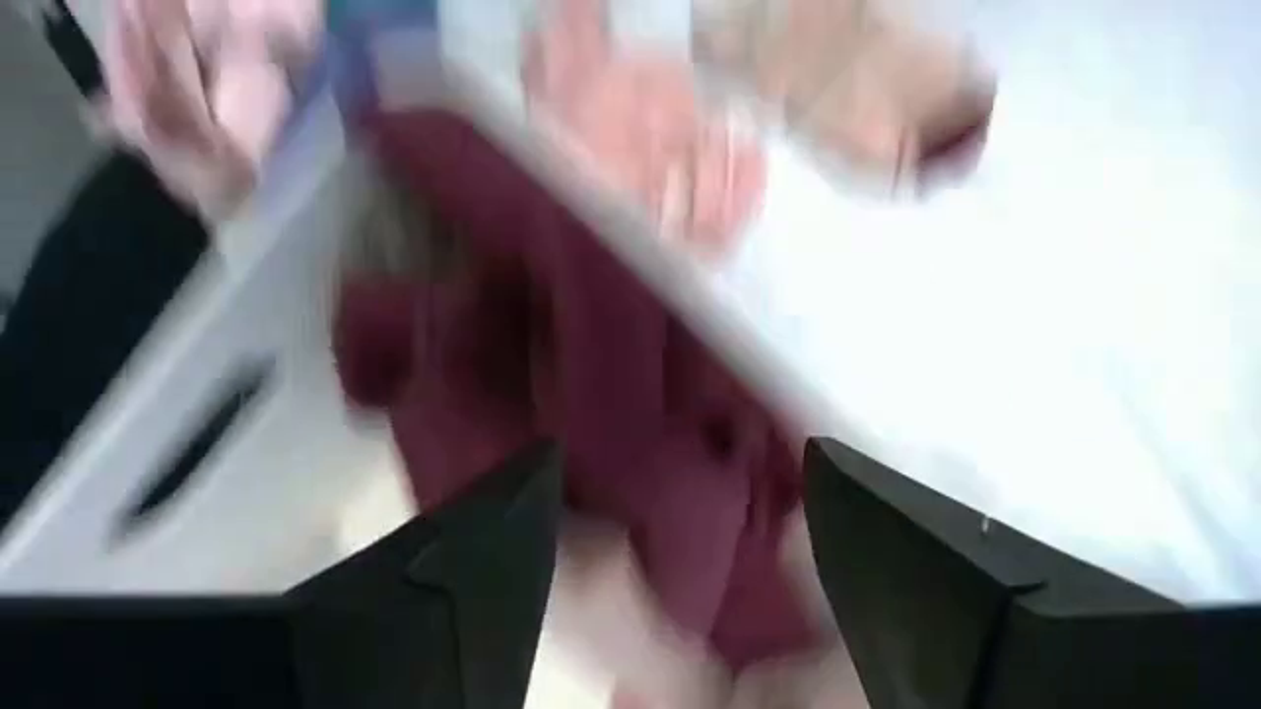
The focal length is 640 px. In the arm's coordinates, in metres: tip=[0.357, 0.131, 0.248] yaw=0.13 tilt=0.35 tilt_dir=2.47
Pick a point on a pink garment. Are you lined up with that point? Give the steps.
Pink garment: at (203, 56)
Going straight down, the gripper lands at: (731, 387)
Offset right in the image ≈ -0.287 m
Offset up in the image ≈ 0.148 m
Image right, in the arm's axes = (cos(yaw), sin(yaw)) = (cos(0.13), sin(0.13)) = (0.992, 0.130)
Image up, in the arm's axes = (-sin(yaw), cos(yaw)) = (-0.130, 0.992)
Move = offset right × image right + offset up × image up = -0.287 × (0.992, 0.130) + 0.148 × (-0.130, 0.992) = (-0.304, 0.110) m
Goal = tip + move = (0.357, 0.131) + (-0.304, 0.110) = (0.053, 0.241) m
Distance to move = √((-0.304)² + 0.110²) = 0.323 m
Lined up (within 0.02 m)? 0.323 ≥ 0.02, so no
